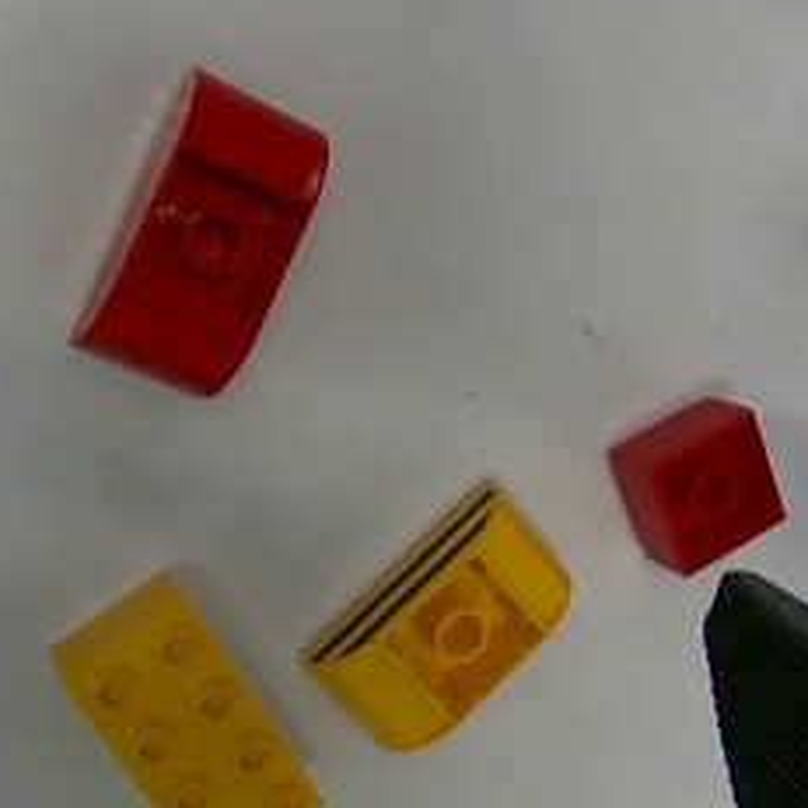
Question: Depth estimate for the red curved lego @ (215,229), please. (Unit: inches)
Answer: 10.9 inches

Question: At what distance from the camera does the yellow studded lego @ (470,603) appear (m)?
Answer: 0.314 metres

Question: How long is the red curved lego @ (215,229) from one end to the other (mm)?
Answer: 59 millimetres

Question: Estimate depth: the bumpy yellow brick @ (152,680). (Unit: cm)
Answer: 29.2 centimetres

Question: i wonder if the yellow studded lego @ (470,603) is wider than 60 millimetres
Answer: no

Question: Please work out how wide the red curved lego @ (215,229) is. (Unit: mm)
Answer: 33 millimetres

